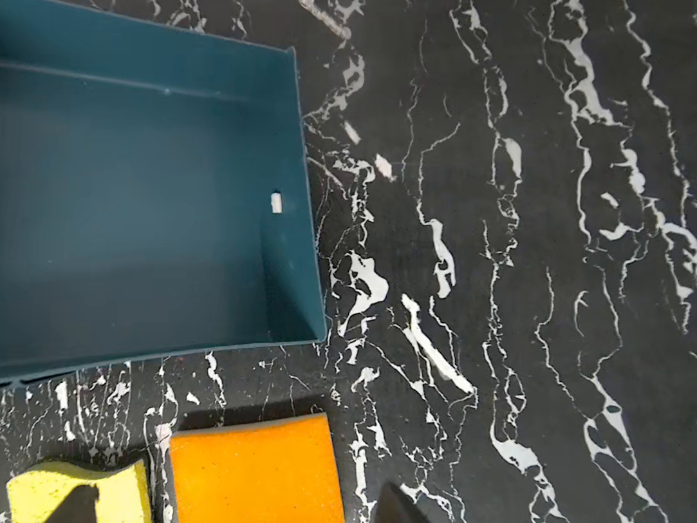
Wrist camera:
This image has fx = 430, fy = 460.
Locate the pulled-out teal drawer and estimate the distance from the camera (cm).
(125,190), 25.3 centimeters
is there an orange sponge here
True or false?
true
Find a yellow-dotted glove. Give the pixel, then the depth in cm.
This photo doesn't show any yellow-dotted glove.
